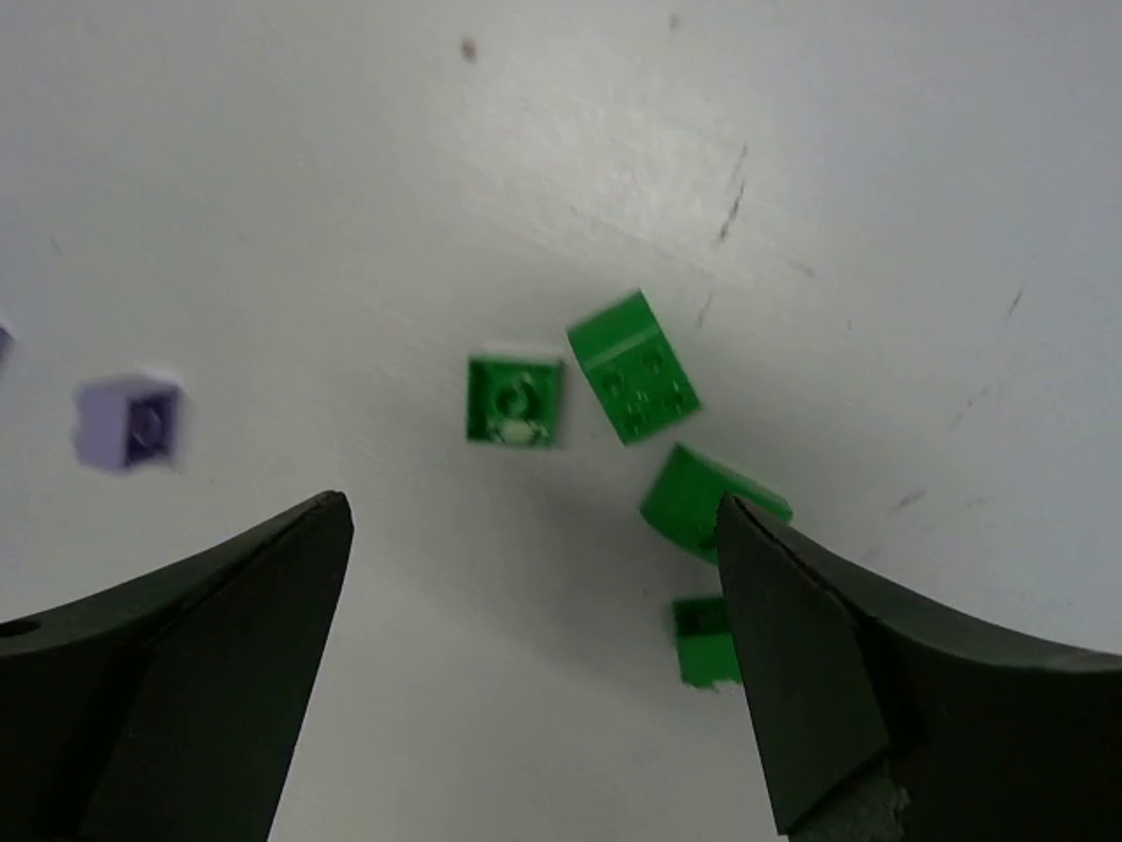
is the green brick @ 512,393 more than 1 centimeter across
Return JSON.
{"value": true}
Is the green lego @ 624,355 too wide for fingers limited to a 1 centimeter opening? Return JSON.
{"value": true}
